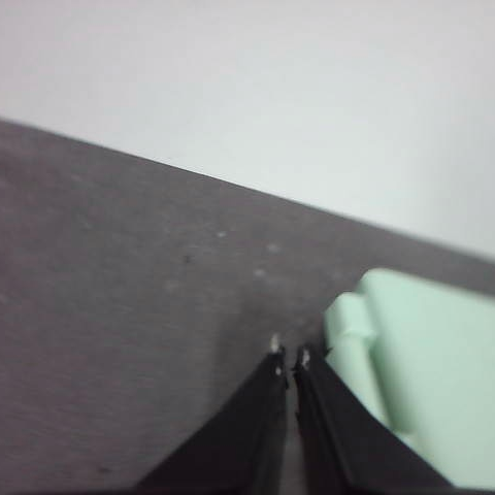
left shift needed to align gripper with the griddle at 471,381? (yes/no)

No

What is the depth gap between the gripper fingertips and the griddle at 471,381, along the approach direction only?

The approach-axis offset between the TCP and the griddle at 471,381 is 4.7 inches.

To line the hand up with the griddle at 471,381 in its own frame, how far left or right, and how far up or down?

To line the gripper up with the griddle at 471,381 in its own frame, it should move 4.0 inches right and 3.7 inches down.

